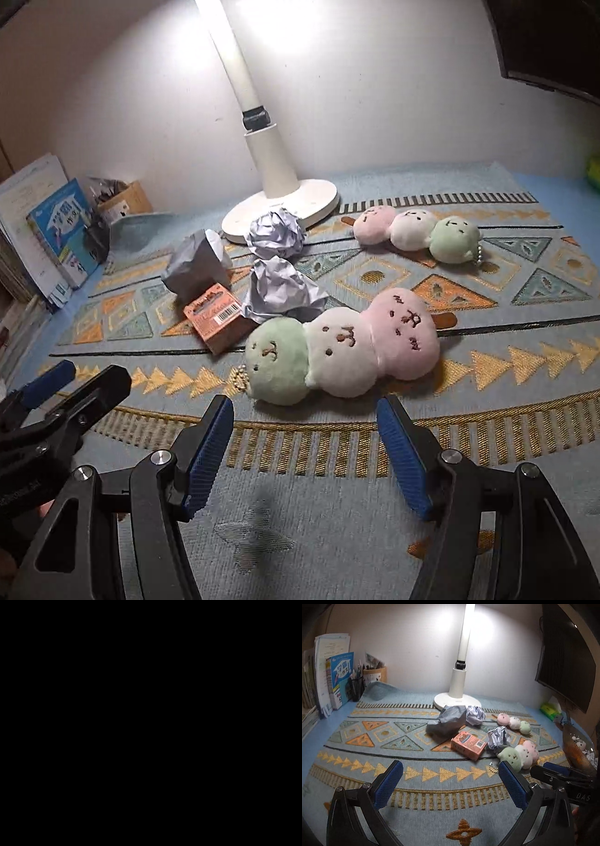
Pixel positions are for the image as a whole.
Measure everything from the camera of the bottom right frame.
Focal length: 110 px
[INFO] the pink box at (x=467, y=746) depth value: 19.9 cm.
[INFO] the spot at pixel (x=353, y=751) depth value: 16.5 cm.
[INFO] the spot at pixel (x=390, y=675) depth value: 37.5 cm.
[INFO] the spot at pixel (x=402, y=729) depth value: 24.5 cm.
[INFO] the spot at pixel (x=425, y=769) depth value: 17.3 cm.
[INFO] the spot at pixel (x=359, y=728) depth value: 22.3 cm.
